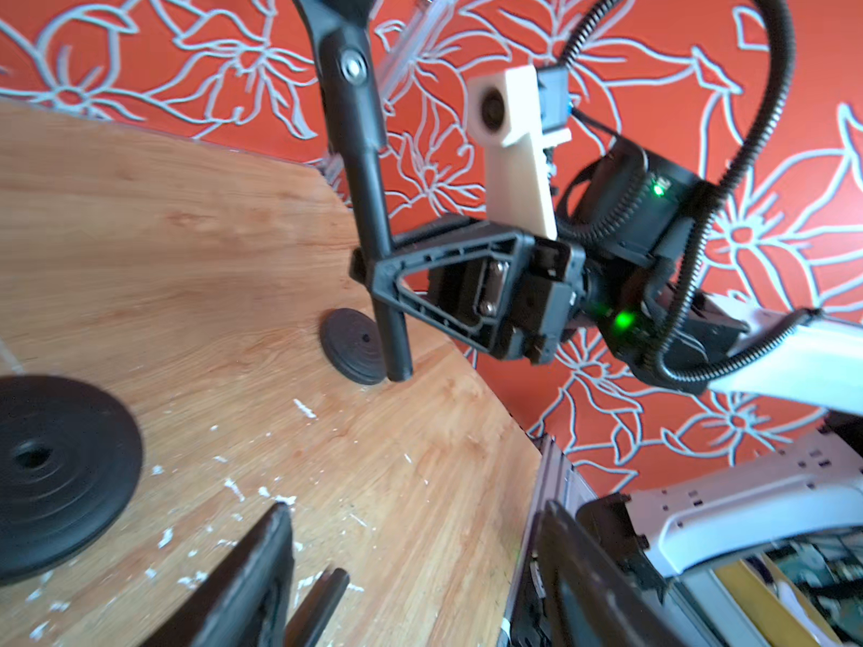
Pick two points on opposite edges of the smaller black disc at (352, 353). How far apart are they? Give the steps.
Real size: about 10.5 cm
Endpoints: (343, 307), (358, 383)
Size in pixels = sqrt((358 - 343)^2 + (383 - 307)^2) = 77 px
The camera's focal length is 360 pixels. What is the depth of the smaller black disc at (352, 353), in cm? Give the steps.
Depth = focal length * real size / size in pixels = 360 * 10.5 / 77 = 49.1 cm
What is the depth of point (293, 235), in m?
0.570
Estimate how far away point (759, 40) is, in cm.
51.0
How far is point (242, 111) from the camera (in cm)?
60.2
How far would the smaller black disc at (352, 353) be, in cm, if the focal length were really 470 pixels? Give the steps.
Depth = focal length * real size / size in pixels = 470 * 10.5 / 77 = 64.1 cm
